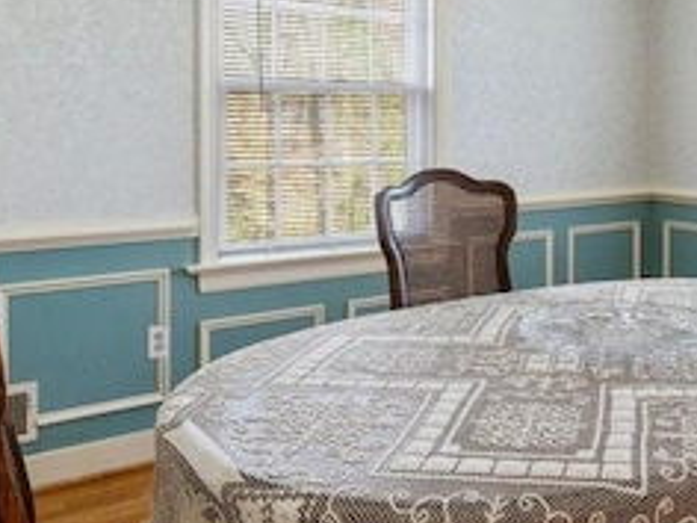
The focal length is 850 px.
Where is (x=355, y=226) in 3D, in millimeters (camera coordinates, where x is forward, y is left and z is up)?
(3908, -55, 166)

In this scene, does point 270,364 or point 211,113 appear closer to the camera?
point 270,364

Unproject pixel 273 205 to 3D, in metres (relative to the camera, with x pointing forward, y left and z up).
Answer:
(3.74, 0.28, 0.25)

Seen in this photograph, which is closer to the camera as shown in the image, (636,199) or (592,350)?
(592,350)

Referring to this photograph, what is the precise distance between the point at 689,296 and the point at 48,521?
2.15 metres

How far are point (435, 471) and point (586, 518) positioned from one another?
0.79 ft

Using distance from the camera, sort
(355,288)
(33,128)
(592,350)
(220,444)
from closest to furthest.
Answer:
(220,444) → (592,350) → (33,128) → (355,288)

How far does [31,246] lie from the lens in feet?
10.8

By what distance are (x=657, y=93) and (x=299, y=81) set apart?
6.49 feet

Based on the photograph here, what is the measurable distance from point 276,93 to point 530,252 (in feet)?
4.77

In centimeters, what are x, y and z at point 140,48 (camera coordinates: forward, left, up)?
(335, 73, 79)

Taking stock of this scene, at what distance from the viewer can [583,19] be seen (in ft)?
13.6

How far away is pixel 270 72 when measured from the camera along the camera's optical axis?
3622 mm

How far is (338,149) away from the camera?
12.5 feet

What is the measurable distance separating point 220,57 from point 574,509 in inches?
105

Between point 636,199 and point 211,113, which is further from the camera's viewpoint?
point 636,199

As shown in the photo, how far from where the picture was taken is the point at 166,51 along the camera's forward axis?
3.39 m

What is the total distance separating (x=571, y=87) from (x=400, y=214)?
1874 millimetres

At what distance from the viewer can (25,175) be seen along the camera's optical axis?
3274 millimetres

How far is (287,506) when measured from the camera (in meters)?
1.32

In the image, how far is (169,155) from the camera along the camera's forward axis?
3467mm

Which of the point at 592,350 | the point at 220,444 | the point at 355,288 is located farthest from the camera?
the point at 355,288

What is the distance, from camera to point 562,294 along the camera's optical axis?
98.1 inches
